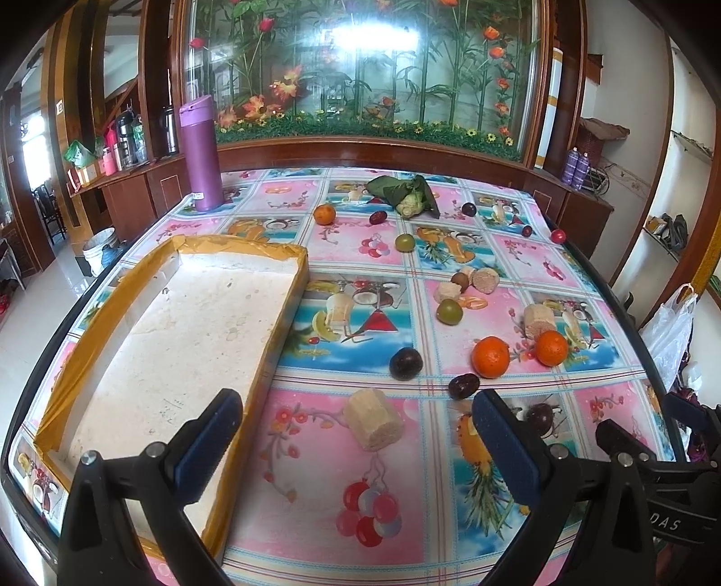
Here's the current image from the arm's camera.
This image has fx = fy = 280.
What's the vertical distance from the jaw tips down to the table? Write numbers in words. Three inches.
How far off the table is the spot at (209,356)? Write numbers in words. Zero inches.
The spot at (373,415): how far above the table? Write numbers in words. One inch.
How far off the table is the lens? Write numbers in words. Seven inches.
